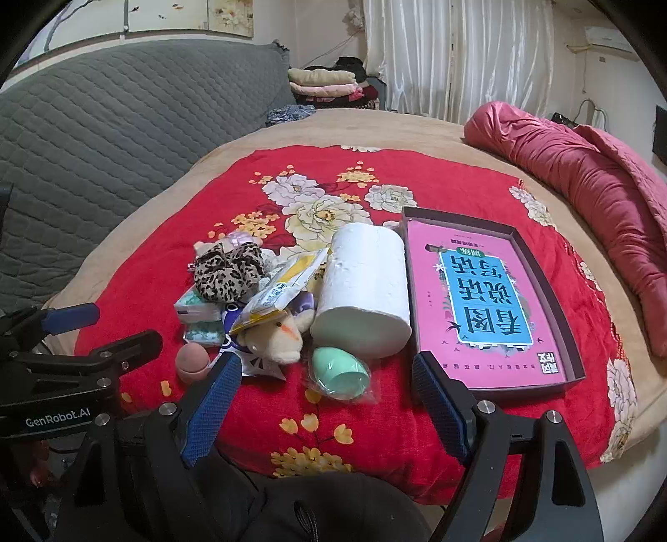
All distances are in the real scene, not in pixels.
**Distance of the spot at pixel (269, 324) relative to the spot at pixel (332, 466)?**
~15.0cm.

**how far the spot at pixel (373, 432) from the spot at pixel (324, 65)**
~297.0cm.

**What distance separates the spot at pixel (341, 371) from the spot at pixel (300, 112)?**
~157.4cm.

**Distance of the spot at pixel (487, 185) from the lens?**
~56.4cm.

**Going by depth from the camera, is the spot at pixel (373, 432) the nearer one relative to the spot at pixel (300, 112)?**
Yes.

